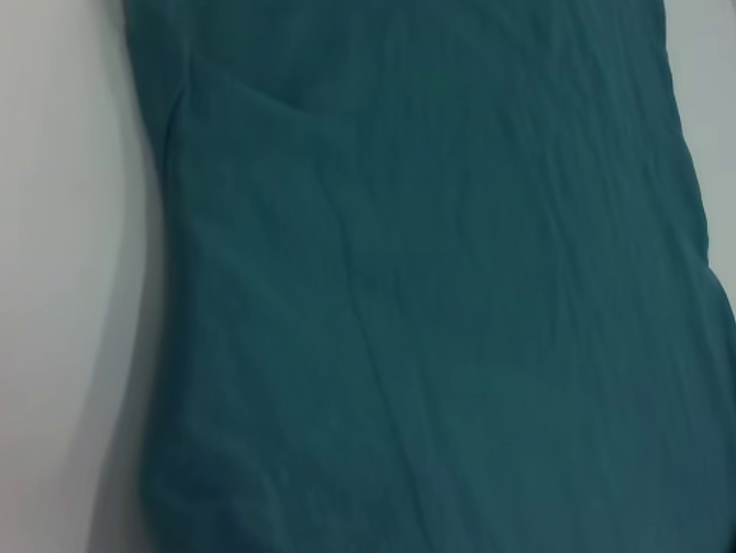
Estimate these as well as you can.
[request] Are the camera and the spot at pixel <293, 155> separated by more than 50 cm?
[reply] No
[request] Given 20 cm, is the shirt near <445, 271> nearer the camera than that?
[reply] No
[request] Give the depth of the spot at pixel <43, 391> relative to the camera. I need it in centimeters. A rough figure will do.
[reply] 20
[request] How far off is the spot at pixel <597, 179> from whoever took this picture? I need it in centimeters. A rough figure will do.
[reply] 53
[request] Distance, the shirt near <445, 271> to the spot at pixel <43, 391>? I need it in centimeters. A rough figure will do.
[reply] 19
